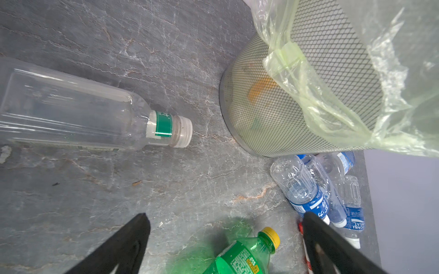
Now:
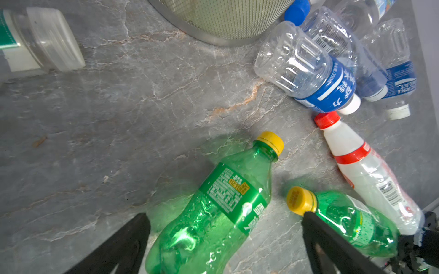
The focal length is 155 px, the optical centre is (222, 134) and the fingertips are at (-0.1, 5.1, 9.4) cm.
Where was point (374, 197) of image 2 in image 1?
out of view
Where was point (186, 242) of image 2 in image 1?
out of view
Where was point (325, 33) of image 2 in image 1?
[314, 172]
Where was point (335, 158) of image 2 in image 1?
[308, 264]
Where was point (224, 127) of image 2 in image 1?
[240, 211]
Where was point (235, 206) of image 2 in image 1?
out of view
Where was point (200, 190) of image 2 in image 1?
[223, 259]
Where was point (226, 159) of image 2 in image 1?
[242, 240]
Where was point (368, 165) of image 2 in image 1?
out of view
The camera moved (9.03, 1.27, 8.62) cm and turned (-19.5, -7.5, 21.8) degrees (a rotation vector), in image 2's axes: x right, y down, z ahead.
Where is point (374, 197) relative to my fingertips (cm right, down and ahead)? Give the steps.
Same point in image 1: out of view, so can't triangulate
Depth ≈ 22.6 cm
Right of the camera ≈ 22.2 cm
Down from the camera ≈ 8.6 cm
Offset = (right, down, depth) - fingertips = (22.2, 8.6, 22.6) - (-0.1, 5.1, 9.4) = (22.3, 3.5, 13.2) cm
Would the fingertips close on that exact spot? no
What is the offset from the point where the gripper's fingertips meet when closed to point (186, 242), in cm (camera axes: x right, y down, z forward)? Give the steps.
Same point in image 1: out of view, so can't triangulate
Depth ≈ 11.9 cm
Right of the camera ≈ -2.8 cm
Down from the camera ≈ 7.7 cm
Offset = (right, down, depth) - fingertips = (-2.8, 7.7, 11.9) - (-0.1, 5.1, 9.4) = (-2.7, 2.6, 2.5) cm
Would the fingertips close on that exact spot? no
